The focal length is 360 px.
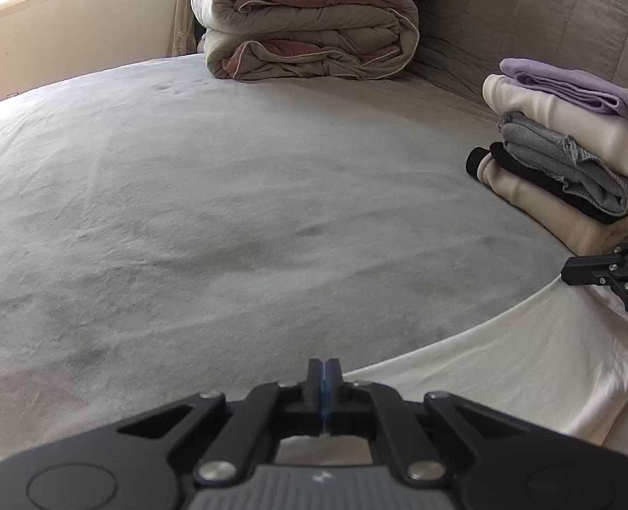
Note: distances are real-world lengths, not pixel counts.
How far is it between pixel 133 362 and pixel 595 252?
15.00 inches

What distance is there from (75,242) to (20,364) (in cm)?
11.3

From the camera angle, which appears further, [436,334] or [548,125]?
[548,125]

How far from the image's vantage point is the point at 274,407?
8.6 centimetres

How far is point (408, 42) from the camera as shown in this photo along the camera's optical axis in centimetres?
73.8

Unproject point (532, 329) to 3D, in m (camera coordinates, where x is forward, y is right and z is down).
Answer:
(0.202, 0.145, 0.047)

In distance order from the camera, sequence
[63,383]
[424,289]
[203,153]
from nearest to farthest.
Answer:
[63,383], [424,289], [203,153]

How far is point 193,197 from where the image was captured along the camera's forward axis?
0.287 m

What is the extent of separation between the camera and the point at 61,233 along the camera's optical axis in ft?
0.780

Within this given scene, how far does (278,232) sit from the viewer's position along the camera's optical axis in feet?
0.845

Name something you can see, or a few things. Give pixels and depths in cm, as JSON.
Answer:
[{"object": "folded duvet", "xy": [306, 26], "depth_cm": 66.7}, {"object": "grey bed sheet", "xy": [230, 184], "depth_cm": 30.8}, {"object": "white garment", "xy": [493, 375], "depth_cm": 17.3}]

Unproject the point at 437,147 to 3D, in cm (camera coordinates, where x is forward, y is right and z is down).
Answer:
(43.4, 16.0, -14.2)

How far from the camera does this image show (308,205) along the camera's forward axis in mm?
289

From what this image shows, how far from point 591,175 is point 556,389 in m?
0.195

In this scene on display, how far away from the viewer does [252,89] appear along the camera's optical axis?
60.2 centimetres

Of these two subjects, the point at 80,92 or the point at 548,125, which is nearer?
the point at 548,125

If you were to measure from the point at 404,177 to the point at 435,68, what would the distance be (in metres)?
0.645

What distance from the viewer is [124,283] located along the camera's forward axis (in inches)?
8.01
